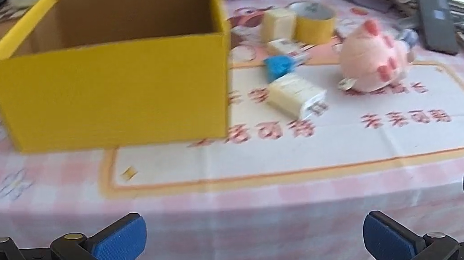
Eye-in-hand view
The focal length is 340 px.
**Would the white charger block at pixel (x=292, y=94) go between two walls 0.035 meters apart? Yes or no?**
No.

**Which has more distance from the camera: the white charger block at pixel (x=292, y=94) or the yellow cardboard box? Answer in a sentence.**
Ranking the yellow cardboard box and the white charger block at pixel (x=292, y=94) by depth, the farther comes out as the white charger block.

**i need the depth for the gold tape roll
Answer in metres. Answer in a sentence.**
The estimated depth of the gold tape roll from the camera is 0.507 meters.

